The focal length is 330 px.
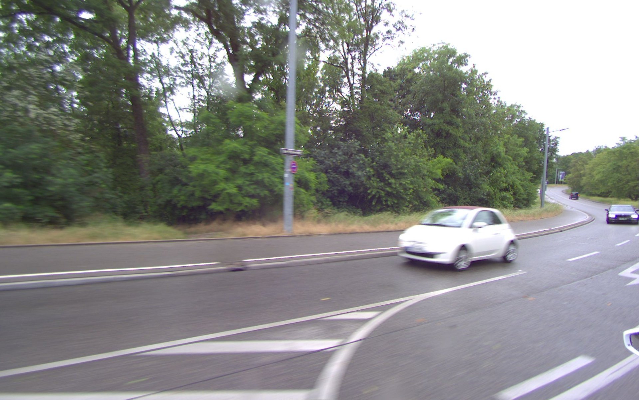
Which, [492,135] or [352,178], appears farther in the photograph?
[492,135]

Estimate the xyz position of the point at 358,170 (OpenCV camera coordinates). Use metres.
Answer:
(2.18, -1.84, 19.42)

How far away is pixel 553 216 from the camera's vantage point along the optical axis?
27.1m

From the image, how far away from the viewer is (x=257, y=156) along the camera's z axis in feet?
43.1

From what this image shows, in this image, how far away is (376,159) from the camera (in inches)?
840

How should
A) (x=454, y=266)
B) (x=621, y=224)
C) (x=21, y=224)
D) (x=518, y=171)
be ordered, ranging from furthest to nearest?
(x=518, y=171) → (x=621, y=224) → (x=21, y=224) → (x=454, y=266)

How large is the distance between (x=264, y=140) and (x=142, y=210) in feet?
24.9

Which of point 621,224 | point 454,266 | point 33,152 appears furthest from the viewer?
point 621,224

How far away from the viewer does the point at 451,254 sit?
7987 mm

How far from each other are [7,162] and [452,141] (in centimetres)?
2952

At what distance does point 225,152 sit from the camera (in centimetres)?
1436

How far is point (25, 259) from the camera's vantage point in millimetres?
6641

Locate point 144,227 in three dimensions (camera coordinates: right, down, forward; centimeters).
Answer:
(-621, 83, 1149)

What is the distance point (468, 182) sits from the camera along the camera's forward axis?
27982mm

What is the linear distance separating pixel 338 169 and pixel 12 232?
15.6 metres

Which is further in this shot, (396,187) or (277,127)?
(396,187)

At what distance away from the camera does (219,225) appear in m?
13.7

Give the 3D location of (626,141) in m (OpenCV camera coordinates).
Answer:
(63.45, -12.17, 68.37)

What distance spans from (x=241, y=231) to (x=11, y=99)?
335 inches

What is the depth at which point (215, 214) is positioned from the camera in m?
17.0

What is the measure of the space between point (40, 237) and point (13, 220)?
2.78m

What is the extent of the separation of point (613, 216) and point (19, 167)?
121 ft
